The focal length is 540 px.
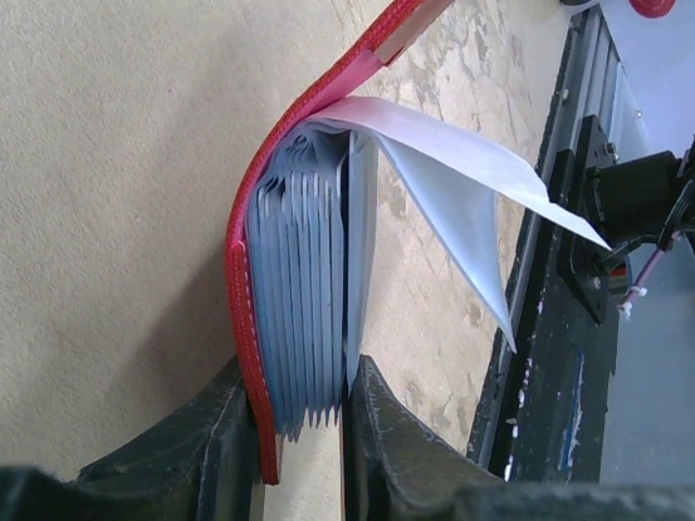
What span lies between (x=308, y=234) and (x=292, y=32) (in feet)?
0.46

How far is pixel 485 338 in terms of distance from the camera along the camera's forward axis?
294mm

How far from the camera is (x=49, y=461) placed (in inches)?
4.80

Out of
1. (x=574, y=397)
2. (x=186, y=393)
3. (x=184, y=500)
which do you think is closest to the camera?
(x=184, y=500)

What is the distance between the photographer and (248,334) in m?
0.11

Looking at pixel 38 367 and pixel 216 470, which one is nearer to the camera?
pixel 216 470

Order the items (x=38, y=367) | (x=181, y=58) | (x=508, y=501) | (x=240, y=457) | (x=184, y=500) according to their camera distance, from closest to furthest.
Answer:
1. (x=508, y=501)
2. (x=184, y=500)
3. (x=240, y=457)
4. (x=38, y=367)
5. (x=181, y=58)

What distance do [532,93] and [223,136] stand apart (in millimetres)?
315

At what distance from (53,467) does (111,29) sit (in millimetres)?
119

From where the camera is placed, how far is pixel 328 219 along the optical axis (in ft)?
0.35

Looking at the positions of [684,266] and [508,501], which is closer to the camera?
[508,501]

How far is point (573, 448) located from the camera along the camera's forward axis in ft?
1.11

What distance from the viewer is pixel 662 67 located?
641mm

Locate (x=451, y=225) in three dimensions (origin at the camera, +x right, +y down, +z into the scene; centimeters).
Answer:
(2.3, -0.8, 11.9)

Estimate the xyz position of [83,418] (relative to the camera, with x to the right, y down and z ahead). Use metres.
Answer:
(-0.065, 0.039, 0.129)

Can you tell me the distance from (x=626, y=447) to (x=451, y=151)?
401 mm

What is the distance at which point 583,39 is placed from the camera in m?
0.56

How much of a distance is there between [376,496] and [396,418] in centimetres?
2.8

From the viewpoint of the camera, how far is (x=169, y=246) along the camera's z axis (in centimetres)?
15.6

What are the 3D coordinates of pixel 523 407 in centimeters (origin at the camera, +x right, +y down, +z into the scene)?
(9.9, 8.3, 30.5)

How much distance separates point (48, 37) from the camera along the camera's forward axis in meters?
0.14

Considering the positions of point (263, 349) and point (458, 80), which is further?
point (458, 80)

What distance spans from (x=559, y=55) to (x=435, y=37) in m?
0.24
